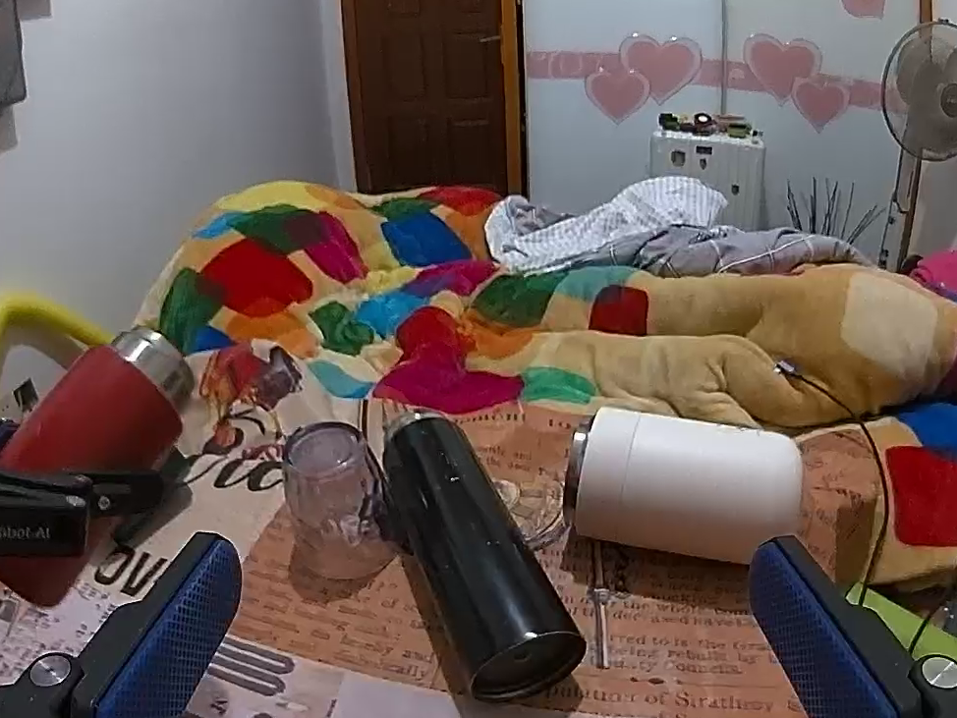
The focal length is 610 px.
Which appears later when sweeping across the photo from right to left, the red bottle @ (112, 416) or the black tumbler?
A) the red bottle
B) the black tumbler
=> A
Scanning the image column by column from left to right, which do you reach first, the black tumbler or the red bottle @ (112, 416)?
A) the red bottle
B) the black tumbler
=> A
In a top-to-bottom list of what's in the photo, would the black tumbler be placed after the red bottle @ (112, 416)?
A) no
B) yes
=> B
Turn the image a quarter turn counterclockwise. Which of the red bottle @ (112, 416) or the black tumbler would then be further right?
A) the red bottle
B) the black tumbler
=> B
